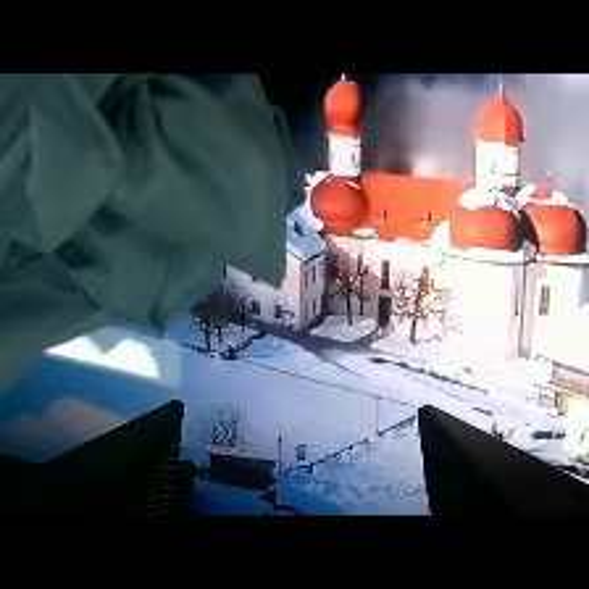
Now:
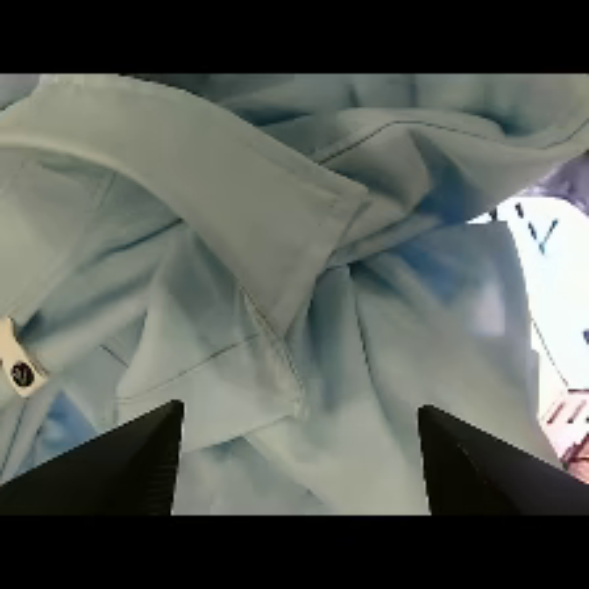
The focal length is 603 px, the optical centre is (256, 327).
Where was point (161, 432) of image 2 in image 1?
on the gripper
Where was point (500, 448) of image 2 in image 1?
on the gripper
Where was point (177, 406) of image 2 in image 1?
on the gripper
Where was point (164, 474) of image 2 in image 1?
on the gripper
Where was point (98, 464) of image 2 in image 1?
on the gripper
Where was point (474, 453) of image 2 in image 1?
on the gripper
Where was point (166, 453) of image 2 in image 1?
on the gripper
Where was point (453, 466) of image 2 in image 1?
on the gripper
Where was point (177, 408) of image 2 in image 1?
on the gripper
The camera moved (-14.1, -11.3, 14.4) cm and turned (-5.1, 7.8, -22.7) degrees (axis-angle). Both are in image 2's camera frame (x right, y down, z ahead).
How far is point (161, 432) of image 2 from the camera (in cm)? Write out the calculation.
Match in image 1: it moves with the camera, so can't triangulate
Estimated depth ~ 14.8 cm
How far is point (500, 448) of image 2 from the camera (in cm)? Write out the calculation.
Match in image 1: it moves with the camera, so can't triangulate
Estimated depth ~ 13.1 cm
